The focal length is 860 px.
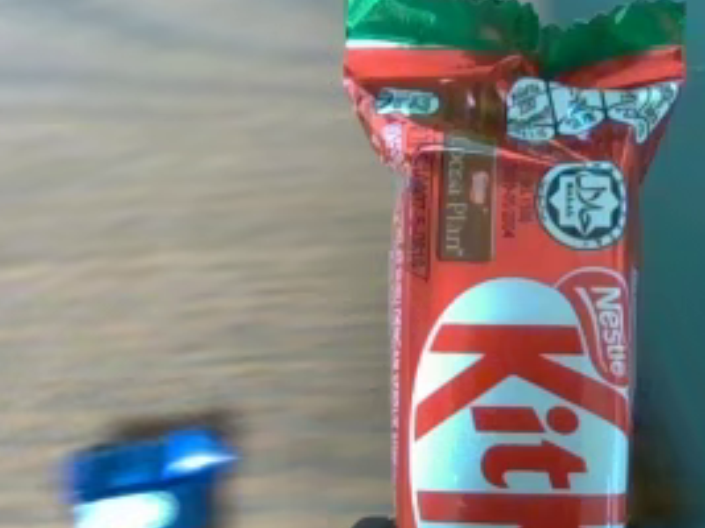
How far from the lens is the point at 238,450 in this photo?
0.827 feet

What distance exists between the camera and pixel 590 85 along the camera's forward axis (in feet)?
0.27

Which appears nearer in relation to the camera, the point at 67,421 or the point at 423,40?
the point at 423,40

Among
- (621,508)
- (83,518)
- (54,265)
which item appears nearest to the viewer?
(621,508)

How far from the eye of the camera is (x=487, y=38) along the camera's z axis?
0.09 metres

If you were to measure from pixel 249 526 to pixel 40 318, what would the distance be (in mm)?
91

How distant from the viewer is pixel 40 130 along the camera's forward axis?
11.98 inches

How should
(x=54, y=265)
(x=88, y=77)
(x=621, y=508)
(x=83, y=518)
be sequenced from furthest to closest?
1. (x=88, y=77)
2. (x=54, y=265)
3. (x=83, y=518)
4. (x=621, y=508)

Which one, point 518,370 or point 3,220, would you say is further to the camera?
point 3,220

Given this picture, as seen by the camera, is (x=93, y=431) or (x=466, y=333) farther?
(x=93, y=431)

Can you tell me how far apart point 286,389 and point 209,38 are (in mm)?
132

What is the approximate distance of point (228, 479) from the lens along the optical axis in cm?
24.9

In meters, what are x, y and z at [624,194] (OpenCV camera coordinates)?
(0.027, -0.007, 0.082)

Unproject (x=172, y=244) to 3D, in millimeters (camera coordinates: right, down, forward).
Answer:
(-54, -6, 281)

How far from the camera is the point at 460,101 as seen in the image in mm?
85

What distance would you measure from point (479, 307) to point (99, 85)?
0.26 meters

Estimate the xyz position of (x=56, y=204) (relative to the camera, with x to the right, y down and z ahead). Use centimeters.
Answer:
(-9.2, -1.9, 29.2)

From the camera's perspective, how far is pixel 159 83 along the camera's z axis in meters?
0.31

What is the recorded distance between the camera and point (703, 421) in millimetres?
175

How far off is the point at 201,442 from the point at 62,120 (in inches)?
5.05

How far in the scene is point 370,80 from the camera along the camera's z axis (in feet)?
0.29

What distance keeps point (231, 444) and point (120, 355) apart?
44 mm

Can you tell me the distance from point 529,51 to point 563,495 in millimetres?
44
